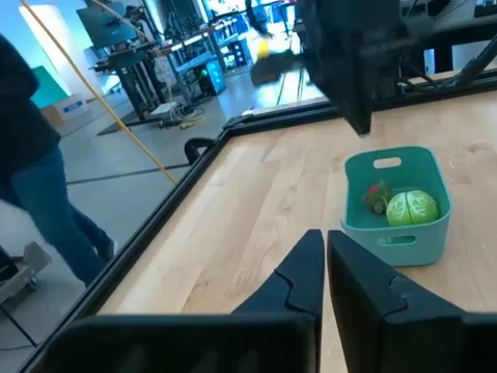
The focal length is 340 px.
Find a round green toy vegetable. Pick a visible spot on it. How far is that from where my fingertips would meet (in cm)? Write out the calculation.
Where the fingertips would meet: pixel (326, 248), depth ≈ 11.0 cm
Round green toy vegetable: pixel (413, 206), depth ≈ 34.3 cm
Ahead = object depth - fingertip depth = 34.3 - 11.0 = 23.3 cm
Right of the fingertips ≈ 11.0 cm
Down from the fingertips ≈ -0.2 cm
Total distance = √(ahead² + right² + down²) = √(23.3² + 11.0² + (-0.2)²) = 25.8 cm
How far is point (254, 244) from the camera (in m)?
0.42
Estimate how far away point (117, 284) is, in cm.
41.9
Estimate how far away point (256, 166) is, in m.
0.61
